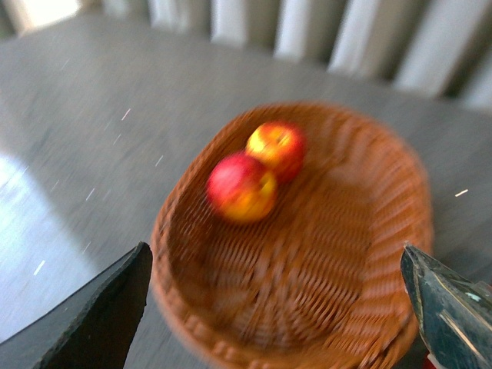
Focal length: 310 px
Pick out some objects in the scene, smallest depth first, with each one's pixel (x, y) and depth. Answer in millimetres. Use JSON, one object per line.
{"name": "red yellow apple", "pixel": [241, 188], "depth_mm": 284}
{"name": "brown wicker basket", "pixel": [317, 283], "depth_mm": 292}
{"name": "red yellow apple", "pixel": [280, 145], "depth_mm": 338}

